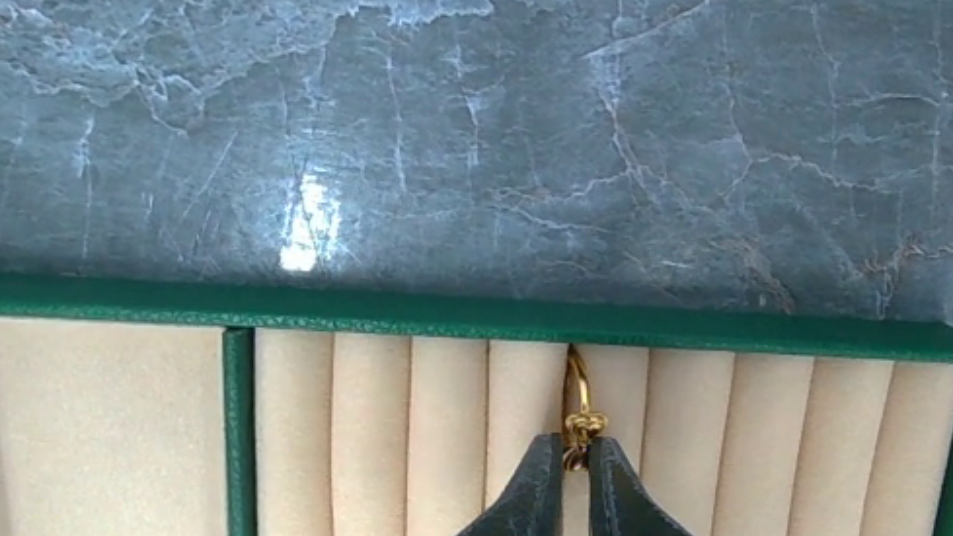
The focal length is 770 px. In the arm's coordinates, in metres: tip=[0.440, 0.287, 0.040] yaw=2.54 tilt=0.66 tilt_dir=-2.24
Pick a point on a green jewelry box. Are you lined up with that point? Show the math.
Green jewelry box: at (242, 312)
Going straight down, the gripper lands at: (577, 451)
Offset right in the picture ≈ -0.062 m
Offset up in the picture ≈ 0.028 m
Picture right, in the arm's axes = (cos(yaw), sin(yaw)) = (cos(2.54), sin(2.54)) = (-0.824, 0.566)
Picture up, in the arm's axes = (-sin(yaw), cos(yaw)) = (-0.566, -0.824)
Move = offset right · picture right + offset up · picture up = -0.062 · (-0.824, 0.566) + 0.028 · (-0.566, -0.824) = (0.035, -0.058) m
New position = tip + move = (0.440, 0.287) + (0.035, -0.058) = (0.475, 0.229) m
Length of the move = √(0.035² + (-0.058)²) = 0.068 m
Lined up (within 0.02 m)? 0.068 ≥ 0.02, so no
